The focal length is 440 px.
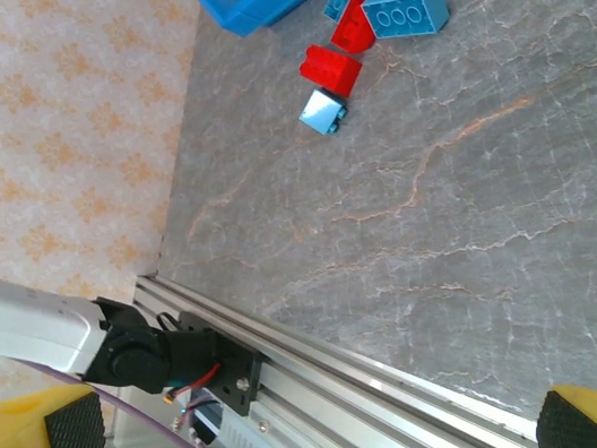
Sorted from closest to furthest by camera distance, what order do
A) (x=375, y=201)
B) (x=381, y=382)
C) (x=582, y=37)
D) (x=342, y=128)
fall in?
(x=582, y=37)
(x=381, y=382)
(x=375, y=201)
(x=342, y=128)

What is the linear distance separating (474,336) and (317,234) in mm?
180

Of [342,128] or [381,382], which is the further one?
[342,128]

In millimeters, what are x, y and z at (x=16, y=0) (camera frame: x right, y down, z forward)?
(-406, -321, 661)

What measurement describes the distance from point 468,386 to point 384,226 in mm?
133

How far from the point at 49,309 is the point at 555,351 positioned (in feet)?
1.29

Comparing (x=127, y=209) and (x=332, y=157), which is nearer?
(x=332, y=157)

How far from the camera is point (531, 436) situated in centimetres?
24.2

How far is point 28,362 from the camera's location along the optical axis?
15.62 inches

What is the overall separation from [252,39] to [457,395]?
19.09 inches

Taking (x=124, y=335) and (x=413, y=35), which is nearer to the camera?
(x=413, y=35)

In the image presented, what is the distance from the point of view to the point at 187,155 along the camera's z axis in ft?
2.27

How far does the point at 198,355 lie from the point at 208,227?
17.9 cm

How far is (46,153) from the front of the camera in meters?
0.69

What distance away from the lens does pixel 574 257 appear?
23.7 cm

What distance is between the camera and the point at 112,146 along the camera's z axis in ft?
2.46

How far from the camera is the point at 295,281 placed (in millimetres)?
432

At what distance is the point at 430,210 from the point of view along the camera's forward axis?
319 millimetres

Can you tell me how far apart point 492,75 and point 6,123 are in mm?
669

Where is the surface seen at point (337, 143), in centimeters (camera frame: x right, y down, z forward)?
(3.7, -7.5, 41.3)

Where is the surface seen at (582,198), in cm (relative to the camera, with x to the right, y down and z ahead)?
(15.9, -1.4, 23.9)

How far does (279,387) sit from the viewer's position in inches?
16.95

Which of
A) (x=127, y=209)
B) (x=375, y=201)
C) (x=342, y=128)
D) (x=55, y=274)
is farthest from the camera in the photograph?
(x=127, y=209)
